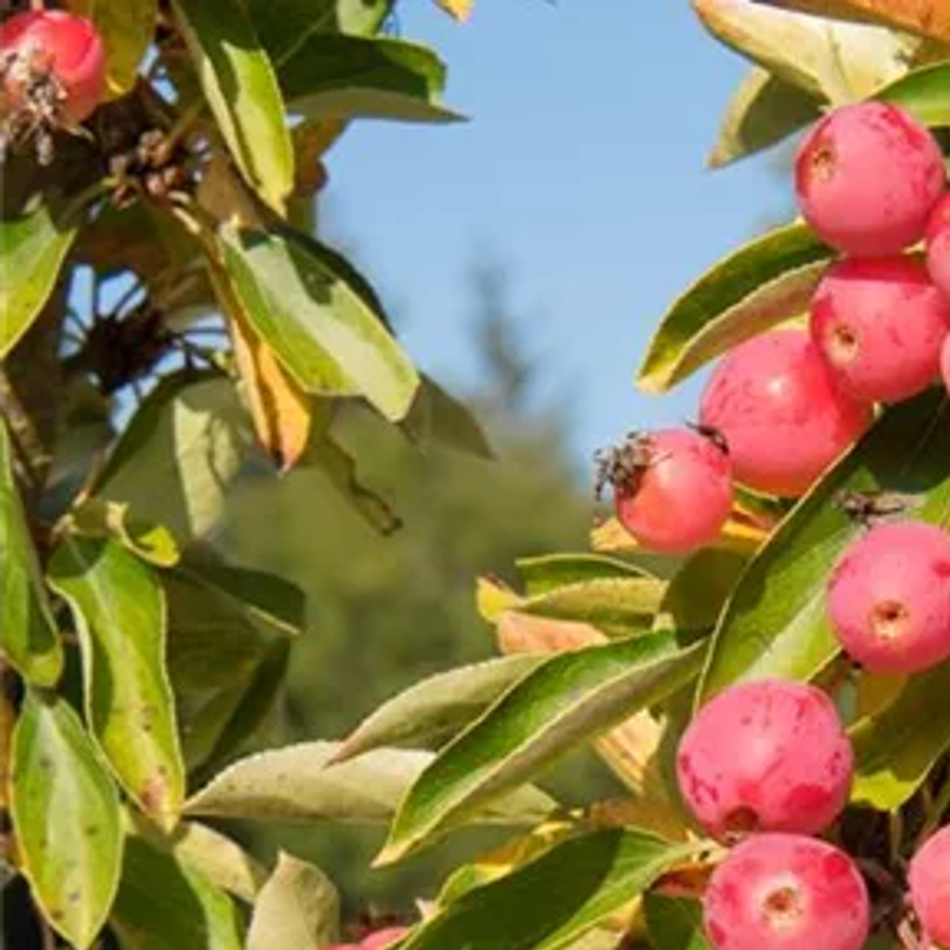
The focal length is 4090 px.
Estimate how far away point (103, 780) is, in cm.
68.6
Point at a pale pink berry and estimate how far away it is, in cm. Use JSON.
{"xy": [766, 760], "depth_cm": 56.1}
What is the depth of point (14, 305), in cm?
69.0
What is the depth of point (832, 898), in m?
0.56
